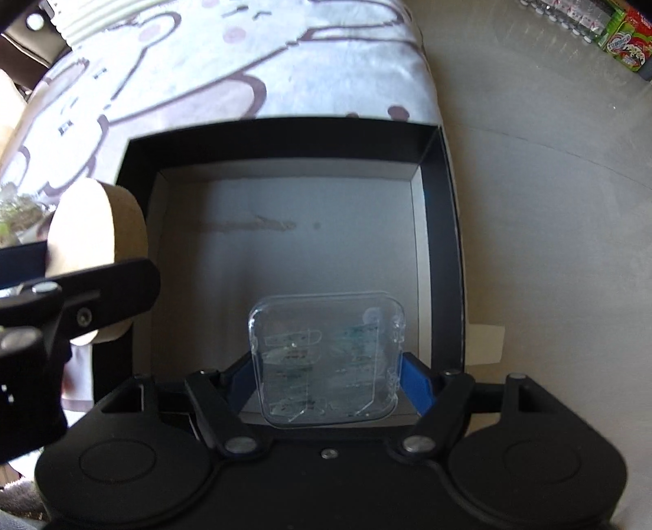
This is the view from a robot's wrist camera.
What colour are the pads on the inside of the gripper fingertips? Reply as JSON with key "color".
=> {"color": "blue"}
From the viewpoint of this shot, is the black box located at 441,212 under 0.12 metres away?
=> No.
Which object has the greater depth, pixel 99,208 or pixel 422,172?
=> pixel 422,172
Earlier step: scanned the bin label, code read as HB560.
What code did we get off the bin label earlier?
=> The bin label code was HB560.
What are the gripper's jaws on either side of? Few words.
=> a clear plastic container
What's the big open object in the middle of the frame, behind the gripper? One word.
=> Box
